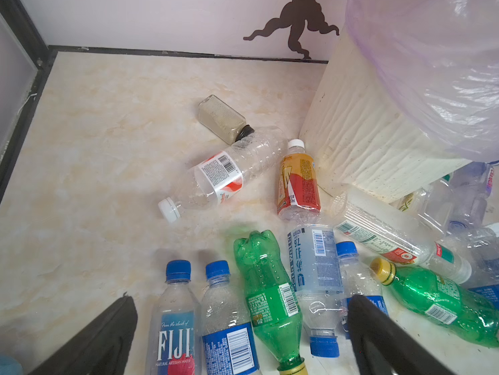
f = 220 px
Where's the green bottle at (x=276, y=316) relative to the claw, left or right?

Right.

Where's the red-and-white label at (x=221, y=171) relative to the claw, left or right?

Left.

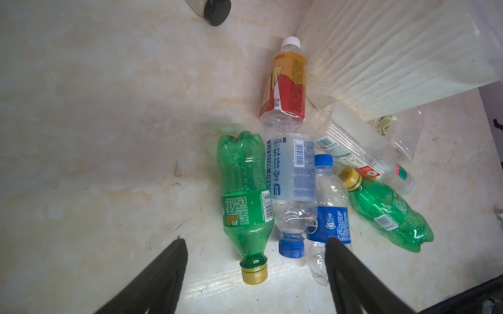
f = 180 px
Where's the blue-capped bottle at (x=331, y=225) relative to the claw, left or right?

Right.

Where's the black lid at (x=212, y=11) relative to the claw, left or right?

Left.

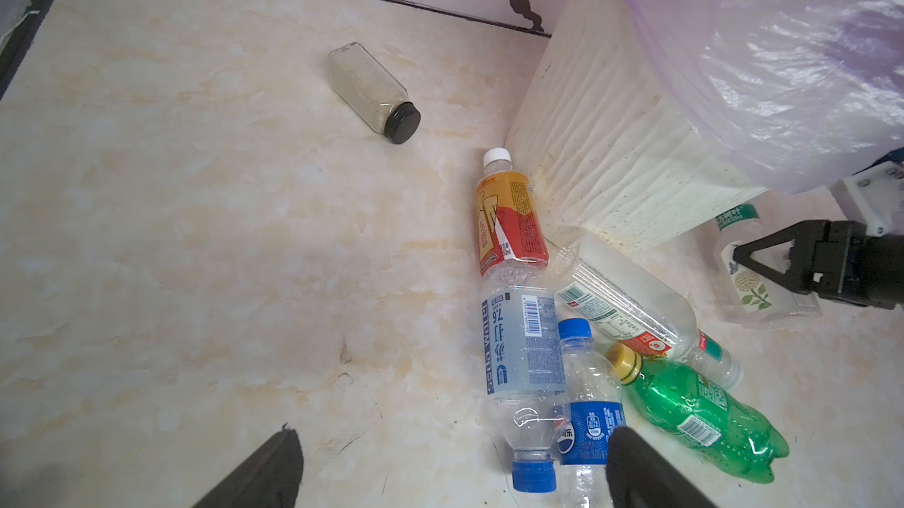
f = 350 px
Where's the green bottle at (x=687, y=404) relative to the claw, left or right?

Right.

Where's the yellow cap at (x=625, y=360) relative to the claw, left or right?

Right.

